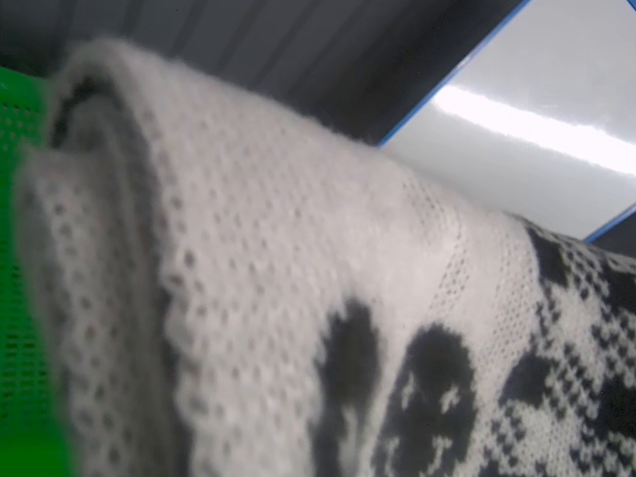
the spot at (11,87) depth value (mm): 250
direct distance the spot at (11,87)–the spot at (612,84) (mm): 486
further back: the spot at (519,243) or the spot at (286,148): spot at (519,243)
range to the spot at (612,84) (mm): 410
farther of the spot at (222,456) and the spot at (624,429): spot at (624,429)
